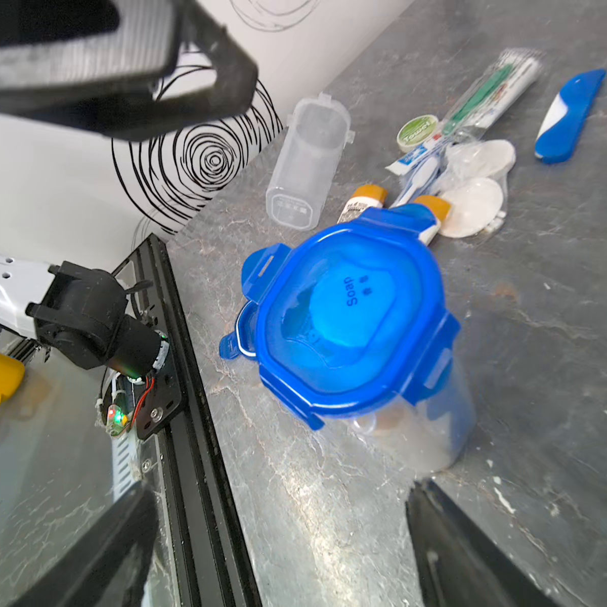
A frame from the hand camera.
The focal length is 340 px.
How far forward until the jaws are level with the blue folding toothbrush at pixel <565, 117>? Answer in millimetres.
270 mm from the fingertips.

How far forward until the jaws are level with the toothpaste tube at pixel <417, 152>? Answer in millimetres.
316 mm from the fingertips.

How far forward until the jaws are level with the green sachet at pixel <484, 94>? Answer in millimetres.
326 mm from the fingertips.

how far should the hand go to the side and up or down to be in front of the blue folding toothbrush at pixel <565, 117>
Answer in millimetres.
Translate 244 mm right and 91 mm up.

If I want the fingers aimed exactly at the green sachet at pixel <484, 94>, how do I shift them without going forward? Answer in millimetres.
Shift it 197 mm right and 110 mm up.

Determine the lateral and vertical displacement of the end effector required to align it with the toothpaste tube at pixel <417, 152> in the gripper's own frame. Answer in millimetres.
Shift 136 mm right and 61 mm up.

